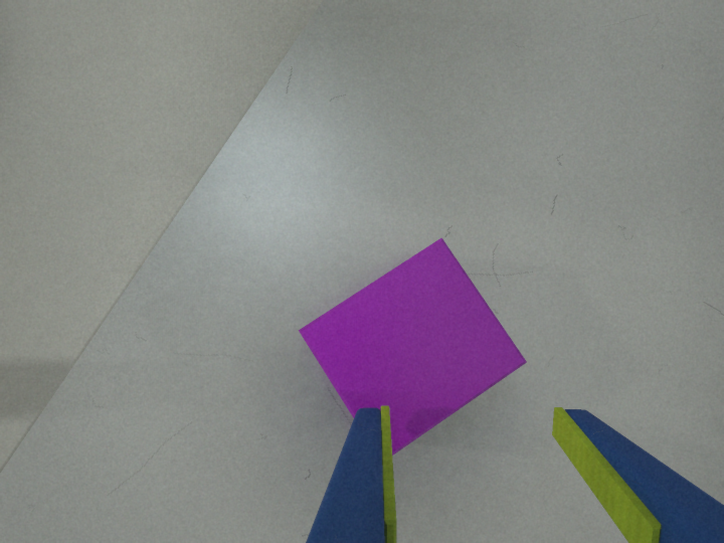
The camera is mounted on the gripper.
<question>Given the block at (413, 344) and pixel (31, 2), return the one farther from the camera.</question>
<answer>pixel (31, 2)</answer>
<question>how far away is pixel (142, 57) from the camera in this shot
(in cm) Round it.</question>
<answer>16 centimetres</answer>
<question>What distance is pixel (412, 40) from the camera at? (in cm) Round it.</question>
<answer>16 centimetres</answer>
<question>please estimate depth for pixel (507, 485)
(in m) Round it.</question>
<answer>0.14 metres</answer>
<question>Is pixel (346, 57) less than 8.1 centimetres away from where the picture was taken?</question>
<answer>no</answer>
